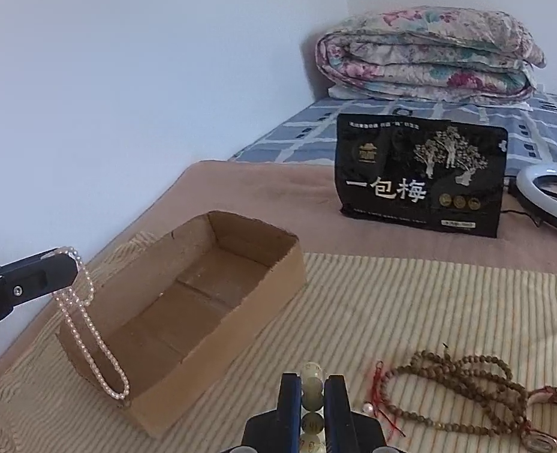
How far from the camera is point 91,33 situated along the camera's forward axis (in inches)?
21.16

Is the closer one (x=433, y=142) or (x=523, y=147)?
(x=433, y=142)

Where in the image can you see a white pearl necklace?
(89,325)

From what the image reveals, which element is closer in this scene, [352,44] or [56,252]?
[56,252]

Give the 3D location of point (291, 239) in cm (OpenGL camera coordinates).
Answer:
(1.5, -1.4, -41.1)

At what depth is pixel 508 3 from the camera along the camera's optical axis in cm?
110.7

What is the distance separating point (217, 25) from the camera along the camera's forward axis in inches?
32.10

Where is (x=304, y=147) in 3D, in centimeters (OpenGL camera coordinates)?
(5.9, 18.9, -86.2)

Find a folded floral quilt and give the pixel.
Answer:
(428,56)

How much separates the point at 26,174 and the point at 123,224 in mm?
230

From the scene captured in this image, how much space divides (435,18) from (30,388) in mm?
1301

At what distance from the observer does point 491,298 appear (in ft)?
1.139

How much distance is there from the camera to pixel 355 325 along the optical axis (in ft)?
1.184

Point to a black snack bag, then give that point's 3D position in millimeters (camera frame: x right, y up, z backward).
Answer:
[418, 176], at (185, 72, -468)

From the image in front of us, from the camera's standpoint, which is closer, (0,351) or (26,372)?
(26,372)

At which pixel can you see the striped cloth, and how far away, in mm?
(542, 325), 299 mm

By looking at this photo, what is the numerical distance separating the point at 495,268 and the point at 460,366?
0.159 metres

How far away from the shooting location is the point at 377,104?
3.675 feet

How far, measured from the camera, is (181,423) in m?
0.300

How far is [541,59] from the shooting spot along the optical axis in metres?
0.838

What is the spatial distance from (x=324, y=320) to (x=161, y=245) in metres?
0.230
